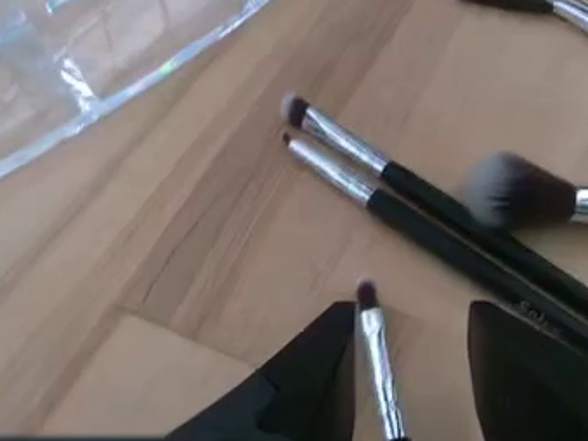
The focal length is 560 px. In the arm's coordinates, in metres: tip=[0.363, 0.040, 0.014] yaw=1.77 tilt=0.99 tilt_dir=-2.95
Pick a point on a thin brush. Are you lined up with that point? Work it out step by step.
Thin brush: pixel (380, 375)
Where the gripper would land if lowered vertically: (408, 374)
Error right in the image ≈ -0.006 m
Error up in the image ≈ -0.001 m
Image right, in the arm's axes = (cos(yaw), sin(yaw)) = (cos(1.77), sin(1.77)) = (-0.198, 0.980)
Image up, in the arm's axes = (-sin(yaw), cos(yaw)) = (-0.980, -0.198)
Move = error right · image right + error up · image up = -0.006 · (-0.198, 0.980) + (-0.001) · (-0.980, -0.198) = (0.002, -0.006) m
New position = tip + move = (0.363, 0.040) + (0.002, -0.006) = (0.365, 0.034) m
Length of the move = √(0.002² + (-0.006)²) = 0.006 m
Lined up (within 0.02 m)? 0.006 < 0.02, so yes
